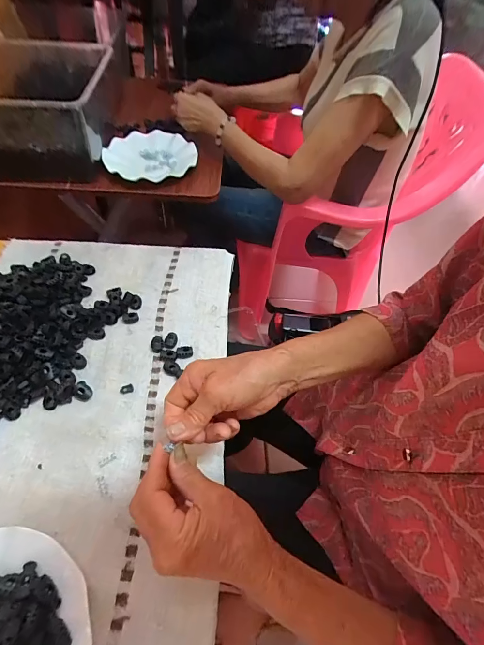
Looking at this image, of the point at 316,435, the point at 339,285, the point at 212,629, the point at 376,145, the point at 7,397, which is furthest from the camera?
the point at 339,285

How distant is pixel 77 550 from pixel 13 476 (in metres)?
0.106

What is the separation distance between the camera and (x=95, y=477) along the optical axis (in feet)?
1.179

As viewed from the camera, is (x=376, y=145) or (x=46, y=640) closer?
(x=46, y=640)

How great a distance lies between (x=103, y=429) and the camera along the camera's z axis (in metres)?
0.391

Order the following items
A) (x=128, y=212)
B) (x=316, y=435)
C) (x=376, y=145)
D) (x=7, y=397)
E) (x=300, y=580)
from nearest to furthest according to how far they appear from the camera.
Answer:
(x=300, y=580) → (x=7, y=397) → (x=316, y=435) → (x=376, y=145) → (x=128, y=212)

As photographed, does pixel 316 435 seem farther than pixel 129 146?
No

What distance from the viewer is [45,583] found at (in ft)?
0.930

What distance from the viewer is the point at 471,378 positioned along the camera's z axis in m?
0.245

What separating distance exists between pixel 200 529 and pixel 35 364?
0.294m

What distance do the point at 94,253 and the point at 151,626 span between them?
50.2 cm

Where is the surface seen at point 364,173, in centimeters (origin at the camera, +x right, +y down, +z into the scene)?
(24.4, -29.7, 67.5)

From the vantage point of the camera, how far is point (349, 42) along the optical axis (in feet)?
1.995

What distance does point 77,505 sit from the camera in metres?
0.342

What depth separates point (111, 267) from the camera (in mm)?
554

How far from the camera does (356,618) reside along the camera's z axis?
10.29 inches

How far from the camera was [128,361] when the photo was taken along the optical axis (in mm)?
450

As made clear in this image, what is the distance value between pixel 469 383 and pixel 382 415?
0.294 feet

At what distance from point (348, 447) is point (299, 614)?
0.159 metres

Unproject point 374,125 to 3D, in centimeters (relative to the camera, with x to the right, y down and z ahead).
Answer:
(22.4, -33.2, 56.9)

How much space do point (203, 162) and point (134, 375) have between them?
0.480 m

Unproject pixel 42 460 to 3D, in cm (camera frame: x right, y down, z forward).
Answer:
(-21.6, 15.0, 36.6)
